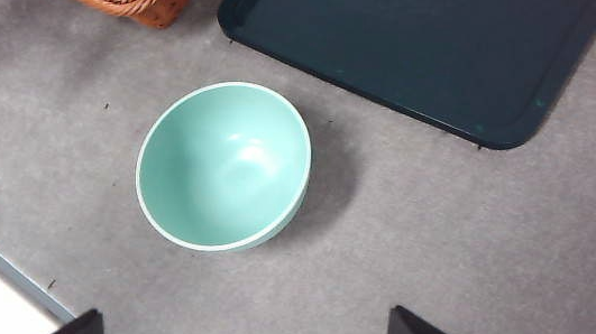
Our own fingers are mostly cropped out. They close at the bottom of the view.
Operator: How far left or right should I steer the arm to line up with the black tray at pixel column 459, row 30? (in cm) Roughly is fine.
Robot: Approximately 16 cm to the right.
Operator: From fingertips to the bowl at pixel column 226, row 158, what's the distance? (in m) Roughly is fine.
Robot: I estimate 0.27 m.
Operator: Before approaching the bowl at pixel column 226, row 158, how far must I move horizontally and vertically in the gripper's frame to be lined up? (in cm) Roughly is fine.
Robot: It's 2 cm to the left and 4 cm down.
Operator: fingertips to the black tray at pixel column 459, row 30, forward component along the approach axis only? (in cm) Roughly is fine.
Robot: About 29 cm.
